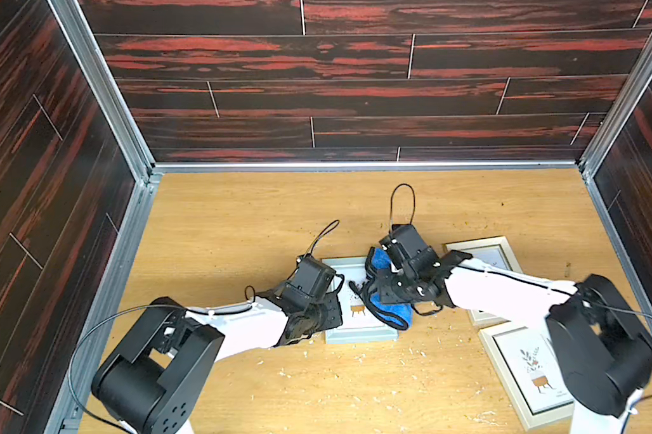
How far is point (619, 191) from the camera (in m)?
1.139
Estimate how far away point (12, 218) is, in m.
0.776
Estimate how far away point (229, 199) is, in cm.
117.8
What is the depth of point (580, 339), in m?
0.488
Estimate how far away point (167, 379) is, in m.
0.471
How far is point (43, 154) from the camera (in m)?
0.864
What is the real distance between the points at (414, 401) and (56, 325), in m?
0.699
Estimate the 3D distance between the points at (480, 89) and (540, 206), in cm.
32.6
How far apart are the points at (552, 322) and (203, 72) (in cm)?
86.2
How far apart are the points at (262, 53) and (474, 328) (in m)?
0.729
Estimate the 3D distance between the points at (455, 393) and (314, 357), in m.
0.275
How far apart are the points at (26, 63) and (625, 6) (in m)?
1.126
